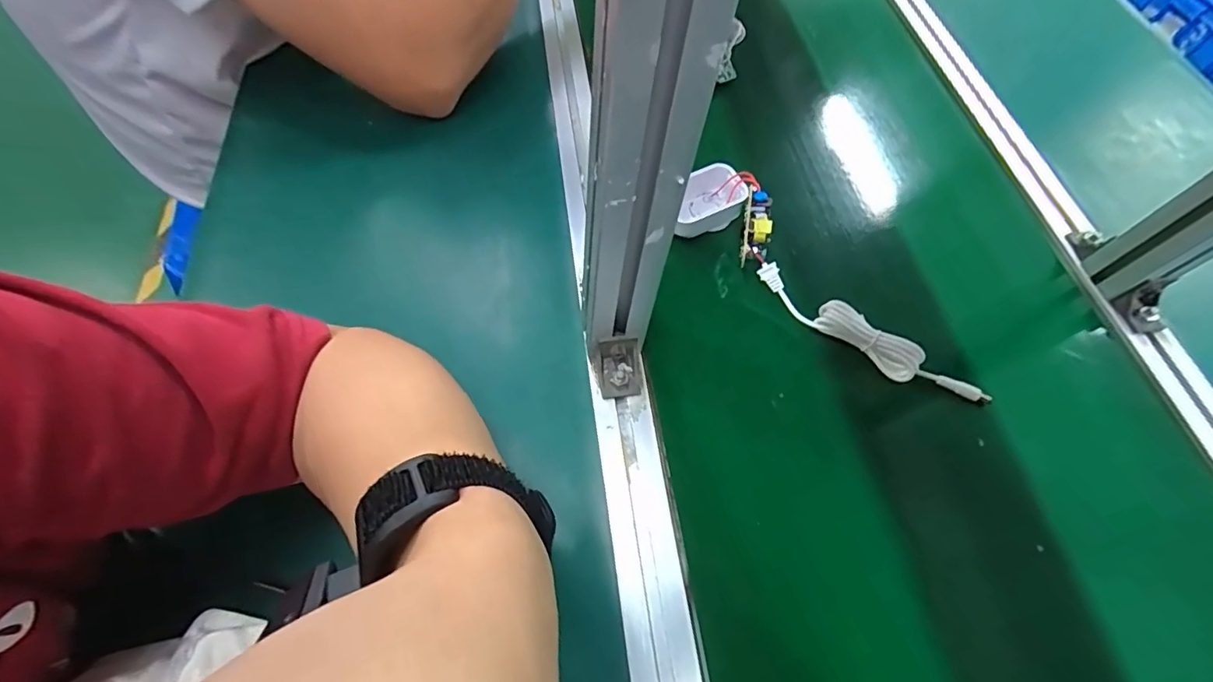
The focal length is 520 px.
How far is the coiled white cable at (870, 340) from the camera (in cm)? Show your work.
Opposite edges: (759, 268), (990, 402)
Real size ≈ 20.2 cm
Size in the image = √((990 - 759)² + (402 - 268)²) = 267 px
Depth = focal length · real size / size in the image = 520 · 20.2 / 267 = 39.3 cm
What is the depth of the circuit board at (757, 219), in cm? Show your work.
Opposite edges: (742, 172), (743, 266)
Real size ≈ 7.6 cm
Size in the image = √((743 - 742)² + (266 - 172)²) = 94 px
Depth = focal length · real size / size in the image = 520 · 7.6 / 94 = 42.0 cm
